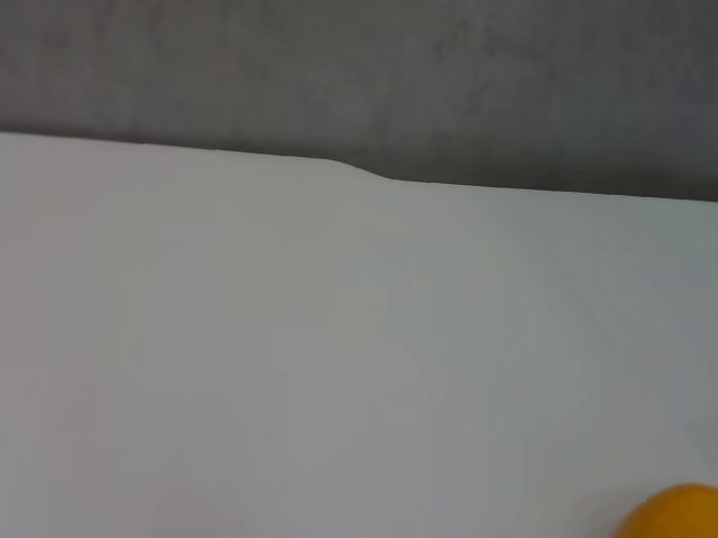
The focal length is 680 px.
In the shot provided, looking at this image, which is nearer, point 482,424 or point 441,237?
point 482,424

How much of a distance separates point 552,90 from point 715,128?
0.467 ft

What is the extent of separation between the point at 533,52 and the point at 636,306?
0.574ft

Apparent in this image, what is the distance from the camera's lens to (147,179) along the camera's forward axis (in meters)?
0.415

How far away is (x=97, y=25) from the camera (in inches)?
15.73

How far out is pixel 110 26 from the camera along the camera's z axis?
1.315ft

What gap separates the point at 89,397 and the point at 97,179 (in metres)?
0.154

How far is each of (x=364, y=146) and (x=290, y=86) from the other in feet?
0.230

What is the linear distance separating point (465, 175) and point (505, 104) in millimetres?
63

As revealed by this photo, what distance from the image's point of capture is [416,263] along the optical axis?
16.31 inches

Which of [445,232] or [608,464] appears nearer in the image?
[608,464]

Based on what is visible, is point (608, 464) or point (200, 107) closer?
point (608, 464)

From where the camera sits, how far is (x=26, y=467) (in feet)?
0.895

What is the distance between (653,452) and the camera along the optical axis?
13.73 inches

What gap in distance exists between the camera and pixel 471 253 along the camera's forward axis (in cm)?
43.1

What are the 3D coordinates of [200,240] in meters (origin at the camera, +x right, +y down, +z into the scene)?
(-0.086, -0.018, 0.387)

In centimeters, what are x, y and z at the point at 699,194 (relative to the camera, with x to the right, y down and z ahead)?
(28.3, -6.3, 56.1)

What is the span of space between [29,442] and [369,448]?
0.144m

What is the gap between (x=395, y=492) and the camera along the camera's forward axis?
304 mm

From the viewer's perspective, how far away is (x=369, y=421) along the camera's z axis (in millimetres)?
327

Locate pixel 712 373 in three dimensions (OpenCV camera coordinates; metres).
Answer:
(0.208, 0.059, 0.397)
